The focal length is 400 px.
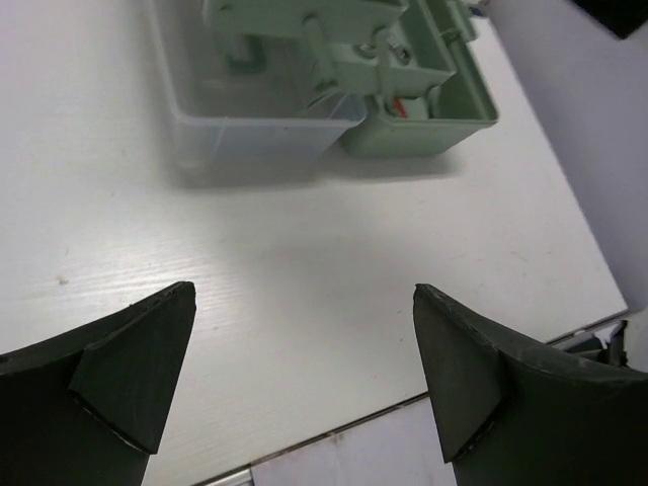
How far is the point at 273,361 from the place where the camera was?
42.3 cm

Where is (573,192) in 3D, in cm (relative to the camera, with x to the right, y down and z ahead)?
(52.0, -10.9, 79.5)

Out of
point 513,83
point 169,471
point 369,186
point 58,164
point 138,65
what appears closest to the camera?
point 169,471

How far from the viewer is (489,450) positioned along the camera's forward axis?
8.3cm

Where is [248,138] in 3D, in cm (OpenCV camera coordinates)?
(-7.2, -11.6, 42.4)

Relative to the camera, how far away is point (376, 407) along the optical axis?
1.481 ft

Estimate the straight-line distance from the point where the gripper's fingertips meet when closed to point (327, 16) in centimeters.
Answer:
26.6

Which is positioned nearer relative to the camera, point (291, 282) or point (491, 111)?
point (291, 282)

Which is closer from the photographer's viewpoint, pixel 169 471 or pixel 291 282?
pixel 169 471

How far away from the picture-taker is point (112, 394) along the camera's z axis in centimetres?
9.2

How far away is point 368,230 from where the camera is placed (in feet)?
1.749

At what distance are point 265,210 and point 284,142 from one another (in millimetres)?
83

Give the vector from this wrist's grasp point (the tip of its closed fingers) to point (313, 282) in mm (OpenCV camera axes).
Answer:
(2, 26, 324)

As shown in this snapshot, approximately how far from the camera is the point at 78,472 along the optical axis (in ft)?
0.266

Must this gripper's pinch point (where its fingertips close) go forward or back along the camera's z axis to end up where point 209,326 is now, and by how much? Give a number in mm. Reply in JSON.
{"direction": "forward", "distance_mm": 260}

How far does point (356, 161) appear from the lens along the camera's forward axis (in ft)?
1.859

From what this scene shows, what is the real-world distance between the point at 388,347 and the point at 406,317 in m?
0.050

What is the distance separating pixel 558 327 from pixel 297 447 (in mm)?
458

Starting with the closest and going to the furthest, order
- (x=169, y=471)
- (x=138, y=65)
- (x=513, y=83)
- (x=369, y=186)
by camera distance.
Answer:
1. (x=169, y=471)
2. (x=138, y=65)
3. (x=369, y=186)
4. (x=513, y=83)

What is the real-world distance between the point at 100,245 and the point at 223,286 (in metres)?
0.128

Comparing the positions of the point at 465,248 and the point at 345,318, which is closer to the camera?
the point at 345,318

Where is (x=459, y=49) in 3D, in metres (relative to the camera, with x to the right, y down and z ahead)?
(0.216, -0.298, 0.595)

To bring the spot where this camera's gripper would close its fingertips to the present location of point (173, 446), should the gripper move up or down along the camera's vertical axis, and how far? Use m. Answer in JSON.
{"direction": "down", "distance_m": 0.165}

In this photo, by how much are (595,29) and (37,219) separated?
3.123 ft

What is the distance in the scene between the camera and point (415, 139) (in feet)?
1.759

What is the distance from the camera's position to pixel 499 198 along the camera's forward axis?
0.667 meters

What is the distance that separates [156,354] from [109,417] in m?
0.026
